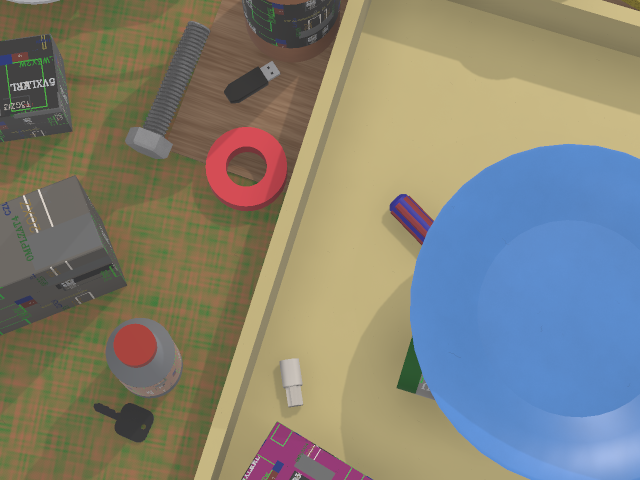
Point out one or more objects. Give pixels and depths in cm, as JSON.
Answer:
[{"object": "bottle", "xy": [144, 357], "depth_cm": 138.2}]

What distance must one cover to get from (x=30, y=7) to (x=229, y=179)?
0.717ft

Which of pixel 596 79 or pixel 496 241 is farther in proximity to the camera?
pixel 596 79

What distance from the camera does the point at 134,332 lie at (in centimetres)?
138.6

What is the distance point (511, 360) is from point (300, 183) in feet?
0.669

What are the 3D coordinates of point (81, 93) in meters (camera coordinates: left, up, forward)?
(0.189, 0.116, 1.547)

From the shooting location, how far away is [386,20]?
5.092ft

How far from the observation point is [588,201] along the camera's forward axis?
4.785 feet

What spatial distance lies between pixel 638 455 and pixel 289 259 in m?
0.308

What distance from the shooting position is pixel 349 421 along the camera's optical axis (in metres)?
1.493

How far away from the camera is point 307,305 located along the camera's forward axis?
4.953 ft

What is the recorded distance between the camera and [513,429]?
141.3 cm

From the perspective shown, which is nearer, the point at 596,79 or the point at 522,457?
the point at 522,457

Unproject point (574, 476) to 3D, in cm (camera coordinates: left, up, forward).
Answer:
(-18.3, -17.0, 140.5)

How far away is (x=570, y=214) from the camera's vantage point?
4.783ft

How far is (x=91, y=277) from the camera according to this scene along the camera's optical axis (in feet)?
4.716

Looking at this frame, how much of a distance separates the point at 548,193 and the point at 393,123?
0.151 metres

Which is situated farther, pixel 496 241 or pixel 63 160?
pixel 63 160
